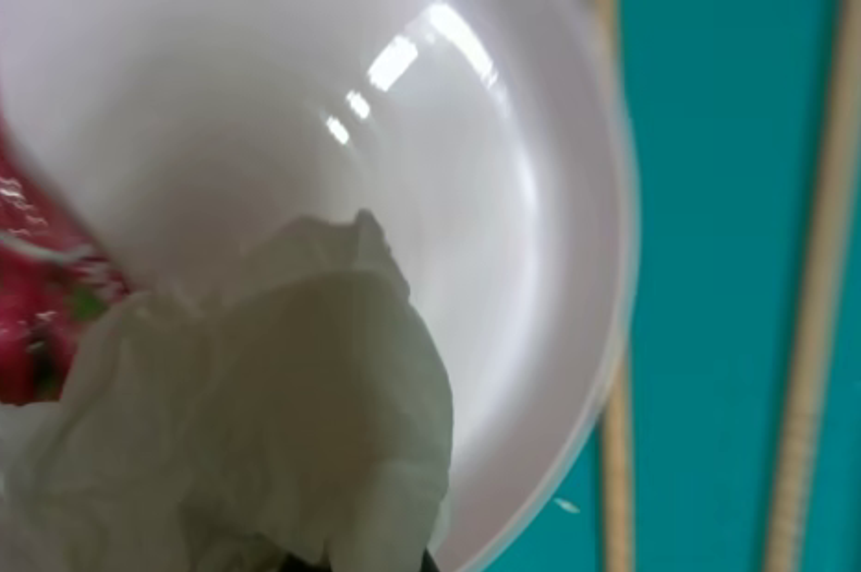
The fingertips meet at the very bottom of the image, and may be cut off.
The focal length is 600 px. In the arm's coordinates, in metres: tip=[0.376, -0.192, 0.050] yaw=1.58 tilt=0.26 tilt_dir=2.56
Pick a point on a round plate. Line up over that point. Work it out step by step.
Round plate: at (217, 117)
Spot straight below the gripper: (322, 421)
Error right in the picture ≈ -0.022 m
Error up in the picture ≈ 0.070 m
Picture right, in the arm's axes = (cos(yaw), sin(yaw)) = (cos(1.58), sin(1.58)) = (-0.009, 1.000)
Picture up, in the arm's axes = (-sin(yaw), cos(yaw)) = (-1.000, -0.009)
Move = error right × picture right + error up × picture up = -0.022 × (-0.009, 1.000) + 0.070 × (-1.000, -0.009) = (-0.070, -0.023) m
Goal = tip + move = (0.376, -0.192) + (-0.070, -0.023) = (0.306, -0.215) m
Distance to move = √((-0.070)² + (-0.023)²) = 0.074 m
Lined up before the move (within 0.02 m)? 0.074 ≥ 0.02, so no
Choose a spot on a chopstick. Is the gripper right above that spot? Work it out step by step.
Chopstick: at (852, 67)
Spot straight below the gripper: (322, 421)
Error right in the picture ≈ 0.126 m
Error up in the picture ≈ 0.086 m
Picture right, in the arm's axes = (cos(yaw), sin(yaw)) = (cos(1.58), sin(1.58)) = (-0.009, 1.000)
Picture up, in the arm's axes = (-sin(yaw), cos(yaw)) = (-1.000, -0.009)
Move = error right × picture right + error up × picture up = 0.126 × (-0.009, 1.000) + 0.086 × (-1.000, -0.009) = (-0.087, 0.125) m
Goal = tip + move = (0.376, -0.192) + (-0.087, 0.125) = (0.289, -0.067) m
Distance to move = √((-0.087)² + 0.125²) = 0.152 m
Lined up (within 0.02 m)? 0.152 ≥ 0.02, so no
